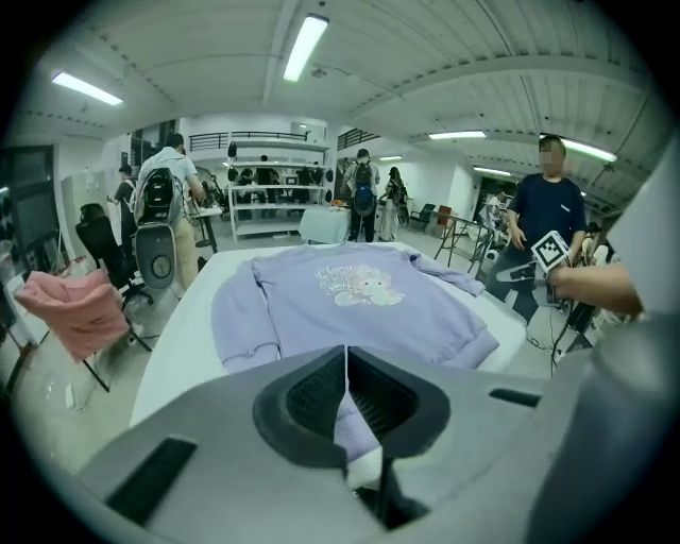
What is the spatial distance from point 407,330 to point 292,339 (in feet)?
0.65

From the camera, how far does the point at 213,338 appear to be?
20.6cm

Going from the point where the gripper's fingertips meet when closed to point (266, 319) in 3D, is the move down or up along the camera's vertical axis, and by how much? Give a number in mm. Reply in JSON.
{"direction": "down", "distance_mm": 35}

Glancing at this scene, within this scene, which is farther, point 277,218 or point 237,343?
point 277,218

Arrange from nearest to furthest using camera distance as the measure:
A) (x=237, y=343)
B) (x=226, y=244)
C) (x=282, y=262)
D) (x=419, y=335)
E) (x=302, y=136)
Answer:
(x=237, y=343) → (x=419, y=335) → (x=282, y=262) → (x=226, y=244) → (x=302, y=136)

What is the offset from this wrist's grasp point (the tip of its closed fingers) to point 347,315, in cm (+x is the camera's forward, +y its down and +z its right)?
(18.2, 3.5, 0.2)

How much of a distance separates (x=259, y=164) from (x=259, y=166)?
0.26m

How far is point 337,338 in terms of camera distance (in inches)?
9.63

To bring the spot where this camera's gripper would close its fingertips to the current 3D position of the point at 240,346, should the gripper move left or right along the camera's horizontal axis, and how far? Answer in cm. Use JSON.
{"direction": "left", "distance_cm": 16.2}

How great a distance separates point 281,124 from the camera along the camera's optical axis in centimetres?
619.3

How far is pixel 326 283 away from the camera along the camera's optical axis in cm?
37.0

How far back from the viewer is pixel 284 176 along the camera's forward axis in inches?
109.90

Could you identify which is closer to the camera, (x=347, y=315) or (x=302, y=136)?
(x=347, y=315)

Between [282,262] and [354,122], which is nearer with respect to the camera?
[282,262]

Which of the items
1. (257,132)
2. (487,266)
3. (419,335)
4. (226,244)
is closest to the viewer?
(419,335)

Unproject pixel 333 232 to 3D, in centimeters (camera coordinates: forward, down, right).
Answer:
(238.7, -54.4, -14.5)

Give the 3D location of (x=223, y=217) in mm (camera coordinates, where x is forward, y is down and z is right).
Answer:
(3702, -1394, -3263)

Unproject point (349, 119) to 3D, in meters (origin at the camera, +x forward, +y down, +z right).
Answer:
(2.904, -3.426, 0.146)

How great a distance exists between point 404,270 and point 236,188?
10.213 feet

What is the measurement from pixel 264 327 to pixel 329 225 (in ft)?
7.38

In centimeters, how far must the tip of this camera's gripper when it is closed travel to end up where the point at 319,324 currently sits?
17.0

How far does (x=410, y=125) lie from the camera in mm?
2965

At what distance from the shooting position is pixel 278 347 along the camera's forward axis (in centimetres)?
21.4

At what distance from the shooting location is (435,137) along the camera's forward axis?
8.319 feet

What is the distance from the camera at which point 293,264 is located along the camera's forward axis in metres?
0.43

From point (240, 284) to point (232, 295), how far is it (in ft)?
0.10

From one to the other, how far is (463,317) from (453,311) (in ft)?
0.09
